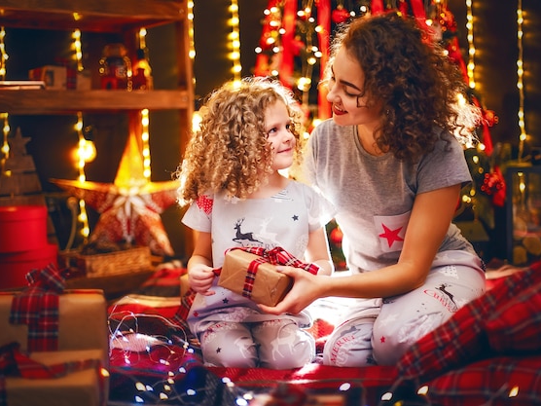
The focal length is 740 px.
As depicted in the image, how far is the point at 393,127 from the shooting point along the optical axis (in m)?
1.97

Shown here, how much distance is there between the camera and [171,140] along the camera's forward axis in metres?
4.01

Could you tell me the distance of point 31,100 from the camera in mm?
3021

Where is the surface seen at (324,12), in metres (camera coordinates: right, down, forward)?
(0.25, -0.90, 3.49)

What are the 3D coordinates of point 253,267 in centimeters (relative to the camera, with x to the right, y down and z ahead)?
(-4, 16, 182)

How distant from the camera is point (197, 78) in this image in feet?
13.1

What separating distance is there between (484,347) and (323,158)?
0.85 metres

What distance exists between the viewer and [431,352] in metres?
1.58

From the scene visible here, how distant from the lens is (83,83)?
323 cm

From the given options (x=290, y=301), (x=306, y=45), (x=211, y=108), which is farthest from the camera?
(x=306, y=45)

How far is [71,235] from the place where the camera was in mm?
3725

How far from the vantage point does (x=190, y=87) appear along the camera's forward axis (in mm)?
3448

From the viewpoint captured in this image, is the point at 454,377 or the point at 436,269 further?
the point at 436,269

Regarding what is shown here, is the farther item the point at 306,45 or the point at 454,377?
the point at 306,45

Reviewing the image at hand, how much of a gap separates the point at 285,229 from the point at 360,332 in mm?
350

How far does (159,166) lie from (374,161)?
2.08 metres

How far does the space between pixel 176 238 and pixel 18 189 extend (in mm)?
955

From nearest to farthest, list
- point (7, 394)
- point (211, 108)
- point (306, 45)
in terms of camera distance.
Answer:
point (7, 394), point (211, 108), point (306, 45)

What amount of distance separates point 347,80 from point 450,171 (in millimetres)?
368

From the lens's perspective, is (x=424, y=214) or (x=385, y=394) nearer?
(x=385, y=394)

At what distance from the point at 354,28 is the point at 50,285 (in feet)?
3.44

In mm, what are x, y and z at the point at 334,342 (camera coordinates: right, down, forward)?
(173, 378, 2016)

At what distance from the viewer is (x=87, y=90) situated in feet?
10.4
